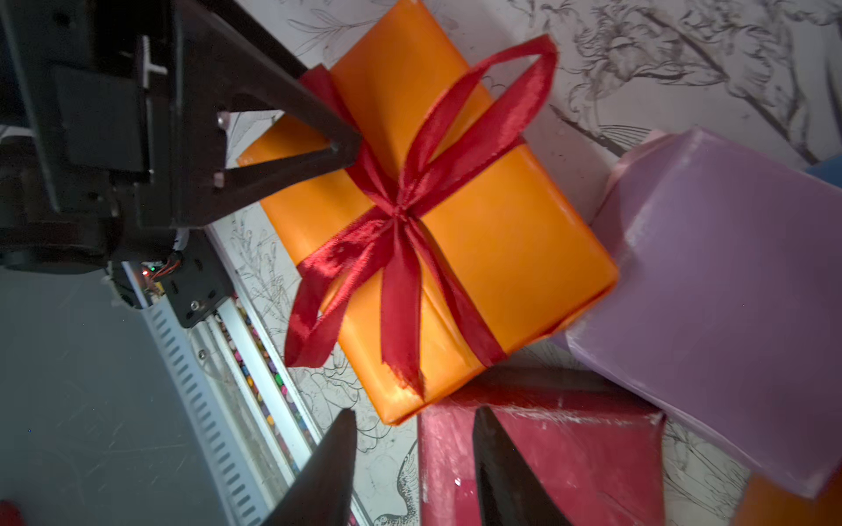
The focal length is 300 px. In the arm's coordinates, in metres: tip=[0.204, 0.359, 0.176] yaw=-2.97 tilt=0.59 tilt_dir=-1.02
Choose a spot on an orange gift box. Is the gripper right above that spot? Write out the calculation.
Orange gift box: at (501, 236)
Where the gripper would land: (442, 374)
Gap right in the picture: about 0.031 m
Gap up in the picture: about 0.065 m
Picture right, in the arm's axes = (cos(yaw), sin(yaw)) = (cos(-2.97), sin(-2.97)) = (-0.985, -0.171)
Picture up, in the arm's axes = (-sin(yaw), cos(yaw)) = (0.171, -0.985)
Move = gap right * picture right + gap up * picture up = 0.031 * (-0.985, -0.171) + 0.065 * (0.171, -0.985) = (-0.019, -0.069) m
New position = tip + move = (0.204, 0.359) + (-0.019, -0.069) = (0.185, 0.290) m
Length of the move = sqrt((-0.019)^2 + (-0.069)^2) = 0.072 m
Lined up (within 0.02 m)? 0.072 >= 0.02, so no
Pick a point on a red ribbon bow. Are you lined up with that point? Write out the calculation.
Red ribbon bow: at (398, 213)
Where the gripper would land: (442, 374)
Gap right in the picture: about -0.020 m
Gap up in the picture: about 0.077 m
Picture right, in the arm's axes = (cos(yaw), sin(yaw)) = (cos(-2.97), sin(-2.97)) = (-0.985, -0.171)
Picture up, in the arm's axes = (-sin(yaw), cos(yaw)) = (0.171, -0.985)
Move = gap right * picture right + gap up * picture up = -0.020 * (-0.985, -0.171) + 0.077 * (0.171, -0.985) = (0.033, -0.072) m
New position = tip + move = (0.204, 0.359) + (0.033, -0.072) = (0.237, 0.287) m
Length of the move = sqrt(0.033^2 + (-0.072)^2) = 0.079 m
Lined up (within 0.02 m)? 0.079 >= 0.02, so no
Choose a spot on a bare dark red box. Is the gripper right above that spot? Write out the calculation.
Bare dark red box: at (569, 455)
Where the gripper would land: (442, 374)
Gap right in the picture: about 0.066 m
Gap up in the picture: about -0.046 m
Picture right, in the arm's axes = (cos(yaw), sin(yaw)) = (cos(-2.97), sin(-2.97)) = (-0.985, -0.171)
Picture up, in the arm's axes = (-sin(yaw), cos(yaw)) = (0.171, -0.985)
Move = gap right * picture right + gap up * picture up = 0.066 * (-0.985, -0.171) + (-0.046) * (0.171, -0.985) = (-0.073, 0.034) m
New position = tip + move = (0.204, 0.359) + (-0.073, 0.034) = (0.131, 0.393) m
Length of the move = sqrt((-0.073)^2 + 0.034^2) = 0.081 m
Lined up (within 0.02 m)? 0.081 >= 0.02, so no
